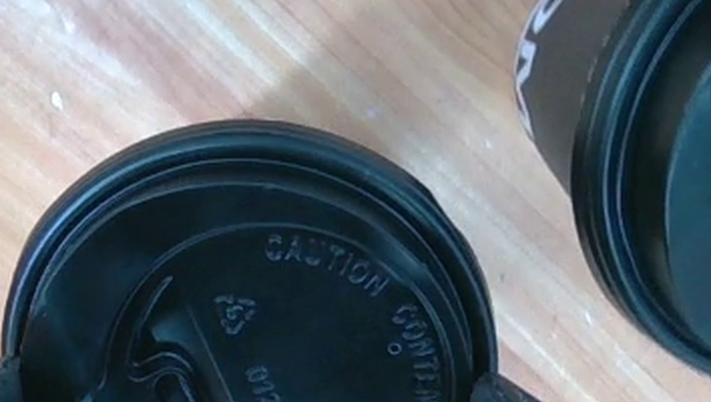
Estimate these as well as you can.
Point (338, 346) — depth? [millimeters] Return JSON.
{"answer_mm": 137}
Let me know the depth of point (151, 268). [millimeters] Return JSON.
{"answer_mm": 133}
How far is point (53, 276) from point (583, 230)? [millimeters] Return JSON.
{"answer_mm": 90}
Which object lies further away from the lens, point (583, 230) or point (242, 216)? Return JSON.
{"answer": "point (583, 230)"}
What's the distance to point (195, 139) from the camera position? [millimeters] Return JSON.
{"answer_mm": 134}
